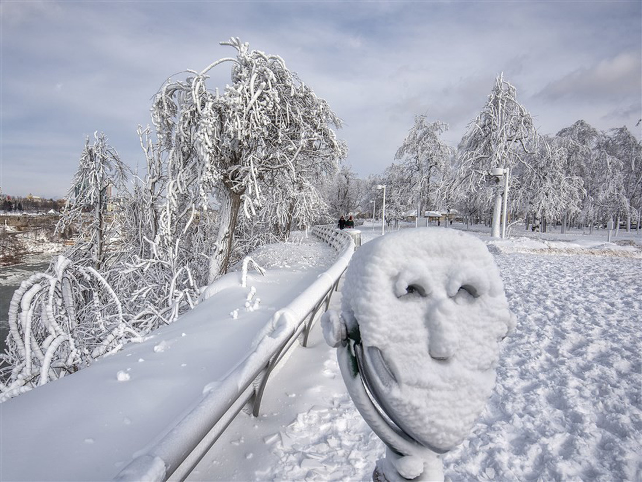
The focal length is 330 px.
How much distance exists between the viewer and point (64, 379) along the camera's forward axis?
7.89 ft

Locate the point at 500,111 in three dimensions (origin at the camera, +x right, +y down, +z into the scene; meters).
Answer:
(10.90, -7.83, 19.91)

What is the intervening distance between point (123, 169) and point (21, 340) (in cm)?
700

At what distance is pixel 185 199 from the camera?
30.4 ft

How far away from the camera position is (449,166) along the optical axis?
95.9 feet

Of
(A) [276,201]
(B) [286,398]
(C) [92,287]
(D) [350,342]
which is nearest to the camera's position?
(D) [350,342]

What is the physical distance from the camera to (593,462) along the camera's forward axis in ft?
8.29

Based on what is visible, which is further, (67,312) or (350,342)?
(67,312)

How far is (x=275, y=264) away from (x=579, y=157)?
3183cm

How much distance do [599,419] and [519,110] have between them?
21.6 metres

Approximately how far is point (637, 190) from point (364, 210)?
1636 inches

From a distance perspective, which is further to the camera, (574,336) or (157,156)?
(157,156)

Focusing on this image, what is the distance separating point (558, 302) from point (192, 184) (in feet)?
28.0

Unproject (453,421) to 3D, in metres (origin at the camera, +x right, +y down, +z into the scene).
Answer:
(0.48, 0.65, 1.19)

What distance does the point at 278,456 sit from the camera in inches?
90.7

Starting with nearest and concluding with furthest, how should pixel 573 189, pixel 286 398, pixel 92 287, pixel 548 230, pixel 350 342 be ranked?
pixel 350 342
pixel 286 398
pixel 92 287
pixel 573 189
pixel 548 230

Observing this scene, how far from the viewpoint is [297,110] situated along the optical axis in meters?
8.41

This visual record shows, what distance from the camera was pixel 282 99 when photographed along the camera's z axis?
8430 millimetres

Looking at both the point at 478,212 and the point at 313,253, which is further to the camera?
the point at 478,212

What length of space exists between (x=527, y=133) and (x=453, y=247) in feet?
76.9

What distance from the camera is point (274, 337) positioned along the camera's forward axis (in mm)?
2172

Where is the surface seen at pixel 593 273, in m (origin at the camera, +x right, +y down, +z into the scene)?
(7.57, 0.89, 9.12)

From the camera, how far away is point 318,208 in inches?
725
